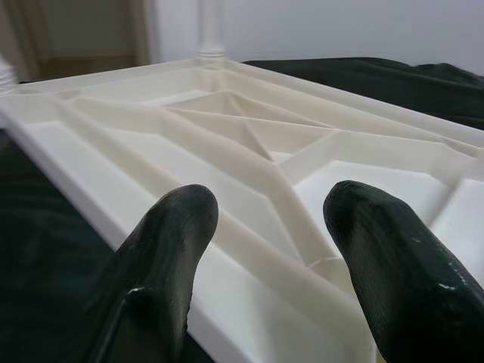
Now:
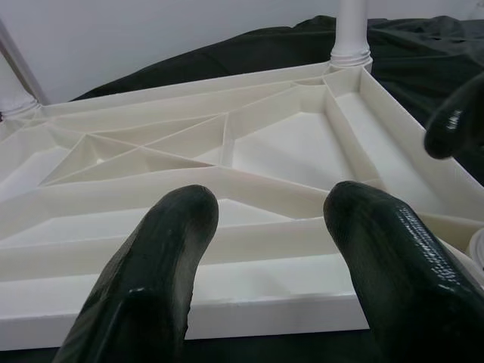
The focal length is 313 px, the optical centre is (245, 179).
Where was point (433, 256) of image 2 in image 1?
on the gripper
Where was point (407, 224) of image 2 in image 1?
on the gripper
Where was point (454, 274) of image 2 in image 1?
on the gripper
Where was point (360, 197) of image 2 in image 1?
on the gripper
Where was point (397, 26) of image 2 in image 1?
out of view
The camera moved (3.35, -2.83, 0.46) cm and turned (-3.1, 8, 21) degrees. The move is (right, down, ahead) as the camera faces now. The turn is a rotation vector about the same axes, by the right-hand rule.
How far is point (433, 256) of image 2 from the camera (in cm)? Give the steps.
Match in image 1: it moves with the camera, so can't triangulate
Depth by eye ≈ 6.0 cm
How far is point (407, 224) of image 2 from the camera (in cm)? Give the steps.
Match in image 1: it moves with the camera, so can't triangulate
Depth by eye ≈ 6.6 cm
